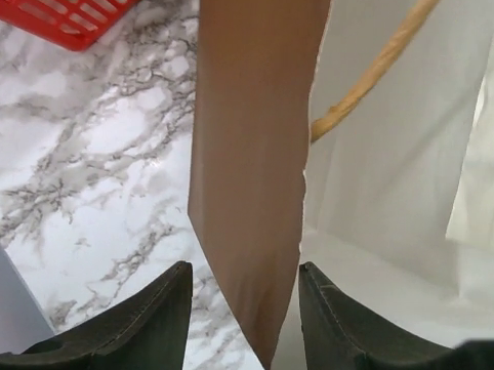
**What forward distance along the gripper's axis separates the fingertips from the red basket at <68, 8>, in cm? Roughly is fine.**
31 cm

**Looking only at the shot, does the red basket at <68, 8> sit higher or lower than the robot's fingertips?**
higher

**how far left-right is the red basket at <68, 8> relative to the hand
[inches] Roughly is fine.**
7 in left

